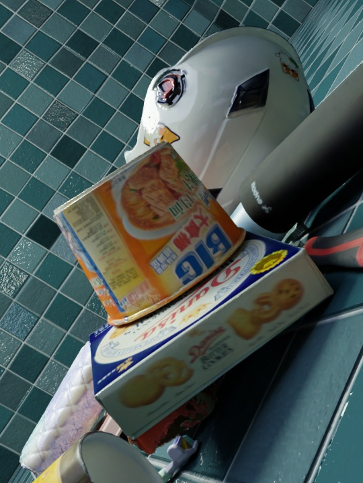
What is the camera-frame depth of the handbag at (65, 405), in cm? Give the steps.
Edges: (90, 343), (20, 463)
Physical size parallel to the image plane: about 20.2 cm
Size in pixels = sqrt((90 - 20)^2 + (463 - 343)^2) = 139 px
Focal length: about 620 px
Depth = focal length * physical size / size in pixels = 620 * 20.2 / 139 = 90.1 cm
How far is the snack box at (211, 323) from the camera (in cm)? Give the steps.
Edges: (97, 399), (303, 250)
Physical size parallel to the image plane: about 21.2 cm
Size in pixels = sqrt((303 - 97)^2 + (399 - 250)^2) = 254 px
Depth = focal length * physical size / size in pixels = 620 * 21.2 / 254 = 51.7 cm
